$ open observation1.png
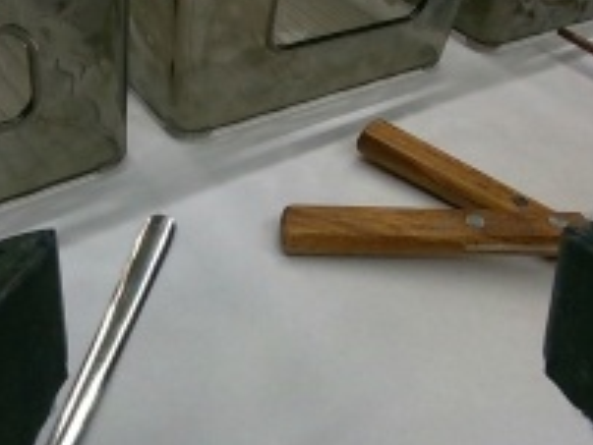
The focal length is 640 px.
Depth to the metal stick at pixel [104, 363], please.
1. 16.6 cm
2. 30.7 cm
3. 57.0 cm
1. 16.6 cm
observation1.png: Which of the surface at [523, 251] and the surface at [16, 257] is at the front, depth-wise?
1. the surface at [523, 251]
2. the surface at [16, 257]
2. the surface at [16, 257]
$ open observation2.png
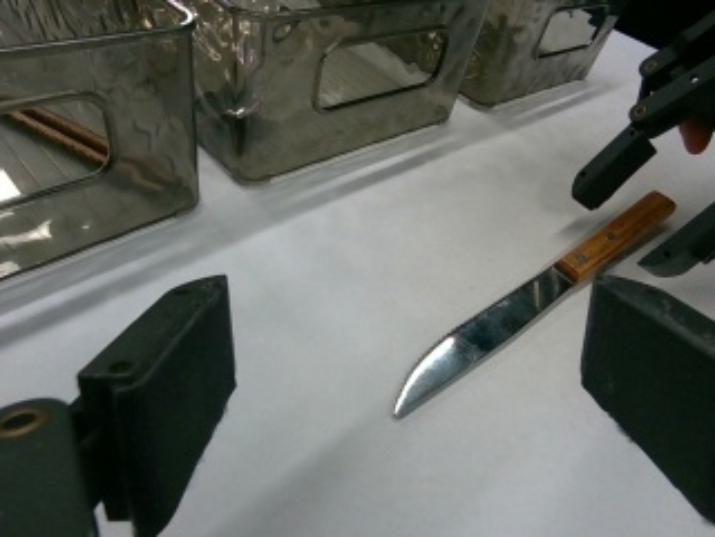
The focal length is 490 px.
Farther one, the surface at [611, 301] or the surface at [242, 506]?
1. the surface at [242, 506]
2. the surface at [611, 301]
1. the surface at [242, 506]
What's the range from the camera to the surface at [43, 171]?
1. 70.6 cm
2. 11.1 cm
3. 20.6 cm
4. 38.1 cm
3. 20.6 cm
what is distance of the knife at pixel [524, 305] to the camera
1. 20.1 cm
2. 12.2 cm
1. 20.1 cm
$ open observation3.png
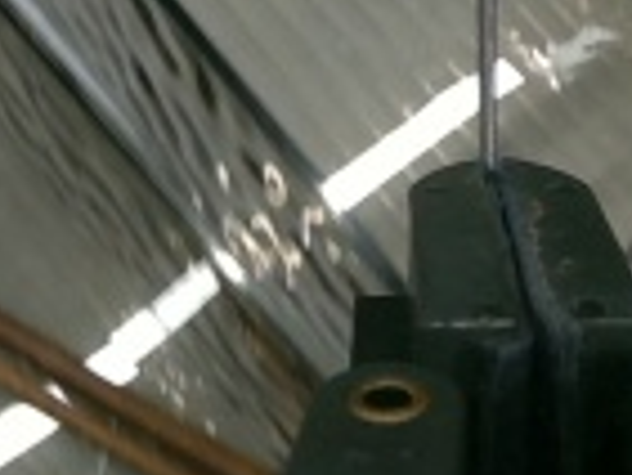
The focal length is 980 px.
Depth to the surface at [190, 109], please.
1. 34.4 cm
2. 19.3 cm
2. 19.3 cm
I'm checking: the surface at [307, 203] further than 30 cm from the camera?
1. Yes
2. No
2. No
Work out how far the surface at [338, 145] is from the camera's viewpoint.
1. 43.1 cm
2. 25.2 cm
2. 25.2 cm
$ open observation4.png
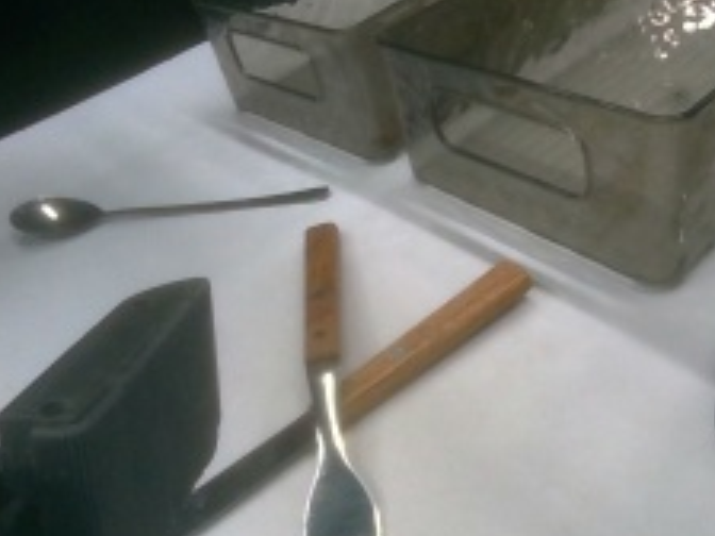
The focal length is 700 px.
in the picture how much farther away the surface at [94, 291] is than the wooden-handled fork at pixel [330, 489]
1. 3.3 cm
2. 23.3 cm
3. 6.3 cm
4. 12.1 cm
4. 12.1 cm
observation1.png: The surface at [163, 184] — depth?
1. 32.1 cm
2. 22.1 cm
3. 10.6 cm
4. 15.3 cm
2. 22.1 cm
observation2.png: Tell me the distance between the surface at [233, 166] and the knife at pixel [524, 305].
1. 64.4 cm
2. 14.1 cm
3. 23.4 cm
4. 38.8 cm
2. 14.1 cm
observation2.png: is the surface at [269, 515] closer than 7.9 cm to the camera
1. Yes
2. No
2. No
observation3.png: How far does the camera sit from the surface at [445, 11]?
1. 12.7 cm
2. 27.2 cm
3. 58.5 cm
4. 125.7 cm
2. 27.2 cm
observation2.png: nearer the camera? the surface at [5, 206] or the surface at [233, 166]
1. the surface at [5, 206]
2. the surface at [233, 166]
1. the surface at [5, 206]
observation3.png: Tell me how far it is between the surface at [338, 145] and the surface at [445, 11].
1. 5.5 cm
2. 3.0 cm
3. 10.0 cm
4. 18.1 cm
1. 5.5 cm
